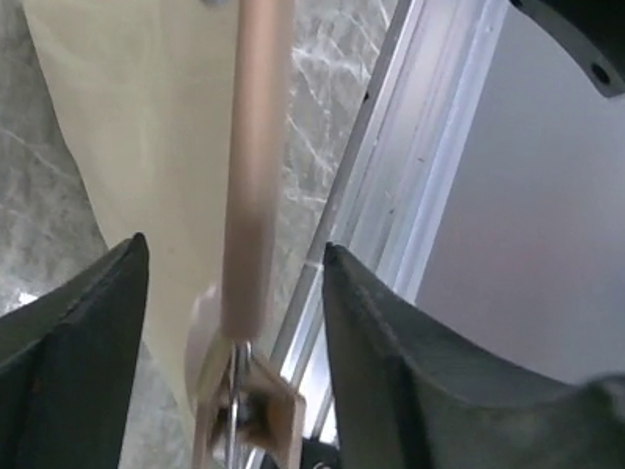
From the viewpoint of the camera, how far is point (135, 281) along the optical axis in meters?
0.130

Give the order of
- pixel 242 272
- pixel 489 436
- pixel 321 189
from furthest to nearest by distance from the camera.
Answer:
1. pixel 321 189
2. pixel 242 272
3. pixel 489 436

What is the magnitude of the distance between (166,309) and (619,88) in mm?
247

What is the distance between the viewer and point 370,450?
87 millimetres

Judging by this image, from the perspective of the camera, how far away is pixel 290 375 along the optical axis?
1.293ft

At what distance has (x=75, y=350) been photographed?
90 mm

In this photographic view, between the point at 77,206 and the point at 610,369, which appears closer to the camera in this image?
the point at 77,206

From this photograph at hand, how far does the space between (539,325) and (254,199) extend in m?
0.444

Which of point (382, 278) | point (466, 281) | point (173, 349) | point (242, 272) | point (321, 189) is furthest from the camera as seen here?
point (466, 281)

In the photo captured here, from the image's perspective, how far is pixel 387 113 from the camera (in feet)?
1.379

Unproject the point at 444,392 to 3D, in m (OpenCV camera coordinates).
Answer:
(0.013, 0.016, 0.065)

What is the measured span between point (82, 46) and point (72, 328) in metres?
0.244

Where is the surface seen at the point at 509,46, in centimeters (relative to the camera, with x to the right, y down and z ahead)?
(15.5, -14.9, 48.6)

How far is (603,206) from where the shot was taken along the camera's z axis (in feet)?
1.894

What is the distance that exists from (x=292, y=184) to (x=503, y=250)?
20.6cm

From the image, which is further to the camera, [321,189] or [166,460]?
[321,189]

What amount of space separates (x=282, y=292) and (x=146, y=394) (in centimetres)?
10.1

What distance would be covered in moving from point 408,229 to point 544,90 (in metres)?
0.187

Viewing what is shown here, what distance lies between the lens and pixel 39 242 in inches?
11.67

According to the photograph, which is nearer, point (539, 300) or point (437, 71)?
point (437, 71)

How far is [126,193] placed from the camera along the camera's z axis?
1.023 feet

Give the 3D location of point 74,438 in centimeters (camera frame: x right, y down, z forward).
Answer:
(-3.6, 3.0, 9.1)

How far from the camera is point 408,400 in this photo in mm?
69
